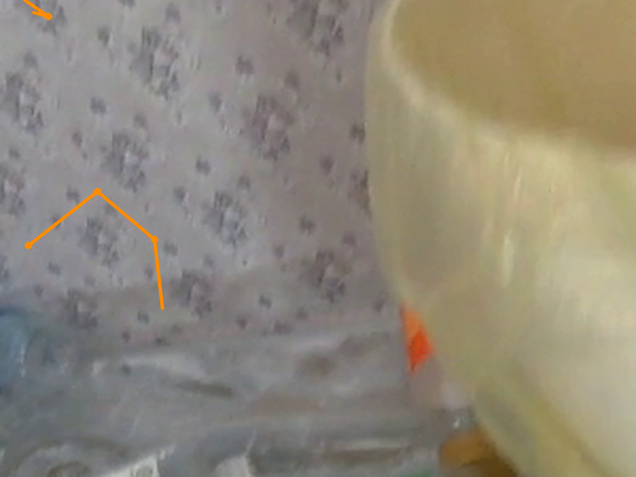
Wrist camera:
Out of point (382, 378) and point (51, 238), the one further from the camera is point (51, 238).
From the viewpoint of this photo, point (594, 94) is 14.8 inches away.
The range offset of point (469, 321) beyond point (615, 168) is 1.5 inches.
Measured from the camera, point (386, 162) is 9.4 inches away.
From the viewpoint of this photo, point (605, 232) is 6.9 inches away.
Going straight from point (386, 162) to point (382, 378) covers 14.2 inches.
